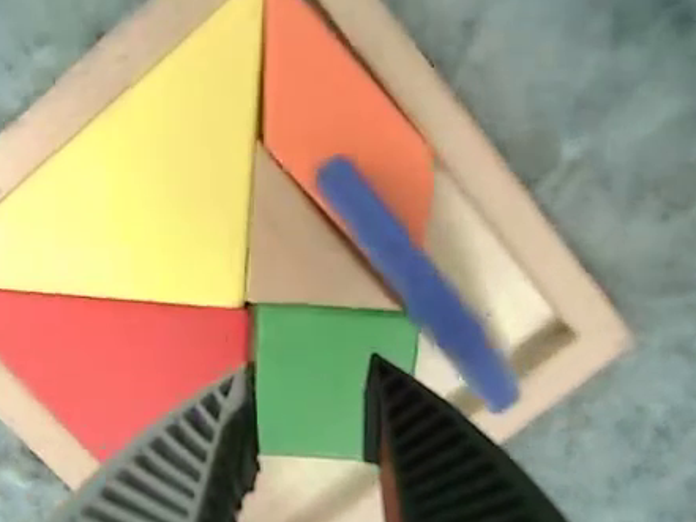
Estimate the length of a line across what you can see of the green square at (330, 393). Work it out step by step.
Real span ≈ 3.4 cm
Edges: (327, 457), (336, 308)
Span in the image = √((336 - 327)² + (457 - 308)²) = 149 px
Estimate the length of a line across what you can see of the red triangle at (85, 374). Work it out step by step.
Real span ≈ 3.4 cm
Edges: (80, 443), (92, 300)
Span in the image = √((92 - 80)² + (443 - 300)²) = 144 px
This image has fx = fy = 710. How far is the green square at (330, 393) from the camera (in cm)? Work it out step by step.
Distance = focal length × real span / span in the image = 710 × 3.4 / 149 = 16.2 cm
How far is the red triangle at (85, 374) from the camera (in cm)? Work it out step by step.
Distance = focal length × real span / span in the image = 710 × 3.4 / 144 = 16.8 cm
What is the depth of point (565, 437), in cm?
17.1
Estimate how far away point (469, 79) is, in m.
0.15
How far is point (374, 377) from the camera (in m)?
0.12
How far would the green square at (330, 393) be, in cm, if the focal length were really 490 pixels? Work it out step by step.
Distance = focal length × real span / span in the image = 490 × 3.4 / 149 = 11.2 cm
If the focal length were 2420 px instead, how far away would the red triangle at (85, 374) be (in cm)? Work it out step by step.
Distance = focal length × real span / span in the image = 2420 × 3.4 / 144 = 57.1 cm
